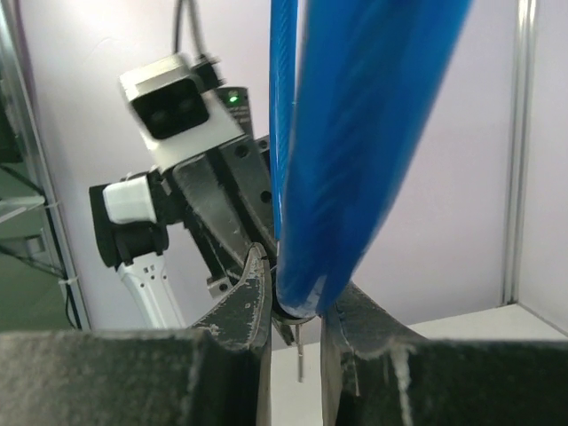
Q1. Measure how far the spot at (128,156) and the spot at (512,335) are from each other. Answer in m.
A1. Roughly 0.891 m.

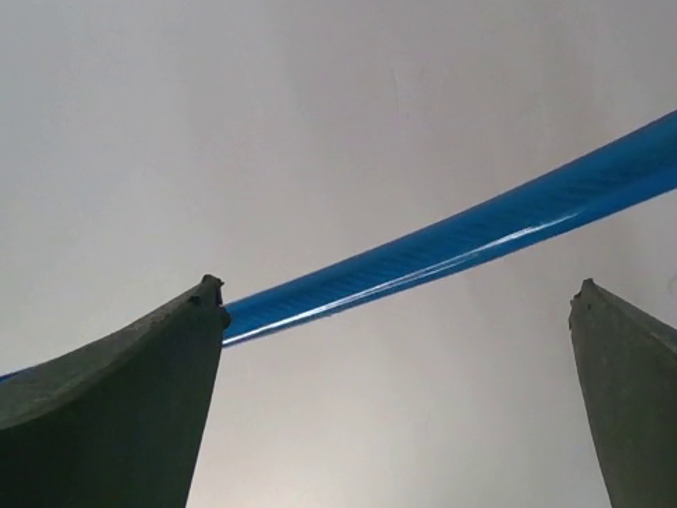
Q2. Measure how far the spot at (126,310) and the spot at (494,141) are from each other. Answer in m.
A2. Roughly 0.470 m.

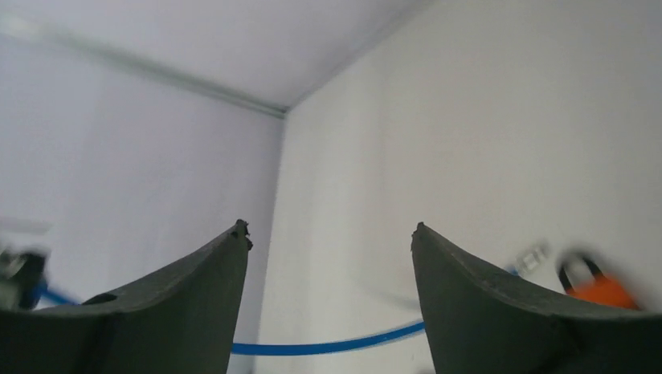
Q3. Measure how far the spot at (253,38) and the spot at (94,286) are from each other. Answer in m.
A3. Roughly 0.623 m.

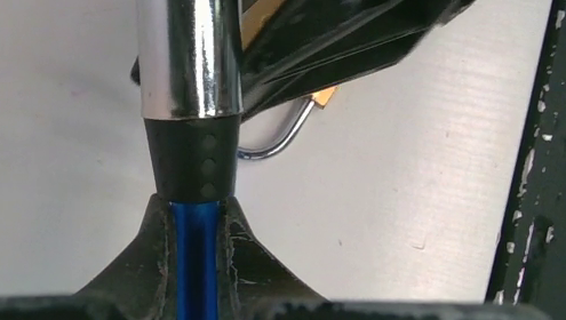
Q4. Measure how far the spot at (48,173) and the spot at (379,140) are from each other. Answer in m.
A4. Roughly 0.197 m.

